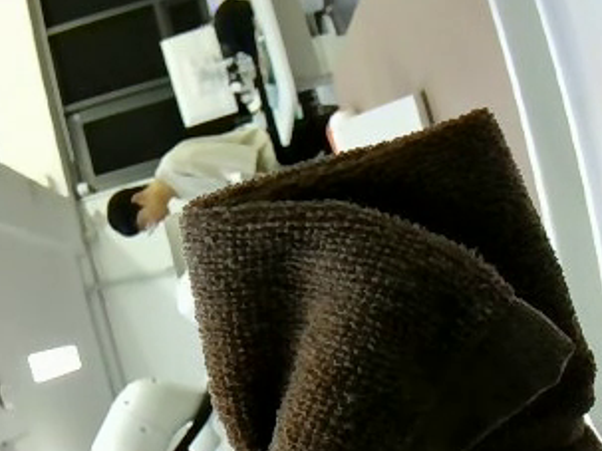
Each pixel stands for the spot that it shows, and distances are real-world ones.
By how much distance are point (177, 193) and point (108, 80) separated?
14.858 ft

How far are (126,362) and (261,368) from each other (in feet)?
21.782

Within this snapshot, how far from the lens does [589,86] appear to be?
40.0cm

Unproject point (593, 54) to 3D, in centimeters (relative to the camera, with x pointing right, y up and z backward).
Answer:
(16.6, 10.0, -38.5)

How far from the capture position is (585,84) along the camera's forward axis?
0.405 m

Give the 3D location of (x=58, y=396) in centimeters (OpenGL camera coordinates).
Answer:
(-164.2, -113.6, -462.1)

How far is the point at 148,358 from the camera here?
21.228 feet

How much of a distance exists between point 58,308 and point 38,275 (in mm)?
361

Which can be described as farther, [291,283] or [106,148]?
[106,148]

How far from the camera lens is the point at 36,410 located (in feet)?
13.618

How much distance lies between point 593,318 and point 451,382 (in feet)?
1.163

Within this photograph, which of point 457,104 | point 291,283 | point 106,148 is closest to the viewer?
point 291,283

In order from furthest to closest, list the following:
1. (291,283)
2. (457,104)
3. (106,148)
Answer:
(106,148) > (457,104) > (291,283)

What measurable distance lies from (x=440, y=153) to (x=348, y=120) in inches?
26.53

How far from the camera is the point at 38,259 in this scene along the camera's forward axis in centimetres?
518.6

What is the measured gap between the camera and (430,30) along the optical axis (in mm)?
665

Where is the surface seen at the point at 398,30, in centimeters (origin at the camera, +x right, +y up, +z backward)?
(10.7, 21.5, -77.7)

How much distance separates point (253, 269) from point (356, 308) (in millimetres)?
19

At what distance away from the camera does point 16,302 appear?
14.610ft

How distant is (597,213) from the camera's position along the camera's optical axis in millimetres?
426

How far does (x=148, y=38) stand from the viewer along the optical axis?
696.8 centimetres
